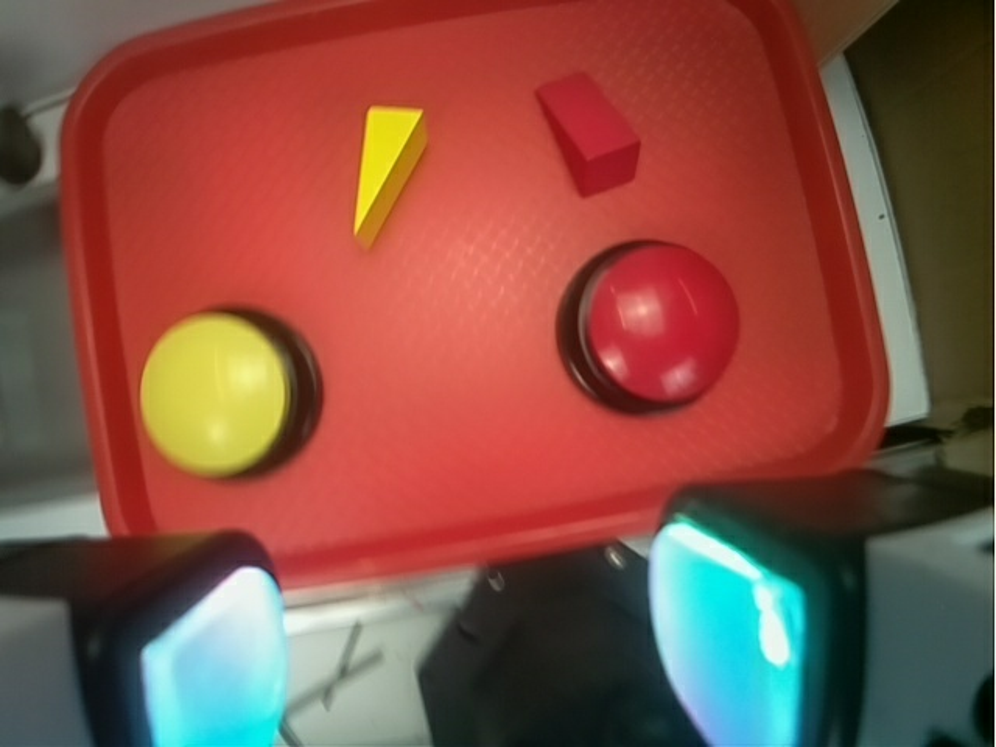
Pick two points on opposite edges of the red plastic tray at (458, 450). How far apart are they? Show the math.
True span ≈ 40.5 cm
Opposite edges: (76, 329), (852, 211)
Span in pixels = sqrt((852 - 76)^2 + (329 - 211)^2) = 785 px
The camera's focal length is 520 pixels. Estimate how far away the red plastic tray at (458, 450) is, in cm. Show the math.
Depth = focal length * true span / span in pixels = 520 * 40.5 / 785 = 26.8 cm
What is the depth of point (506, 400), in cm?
26.0
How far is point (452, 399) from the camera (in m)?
0.260
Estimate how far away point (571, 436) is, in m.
0.261
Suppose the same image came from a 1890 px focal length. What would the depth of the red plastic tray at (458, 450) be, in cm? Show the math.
Depth = focal length * true span / span in pixels = 1890 * 40.5 / 785 = 97.5 cm
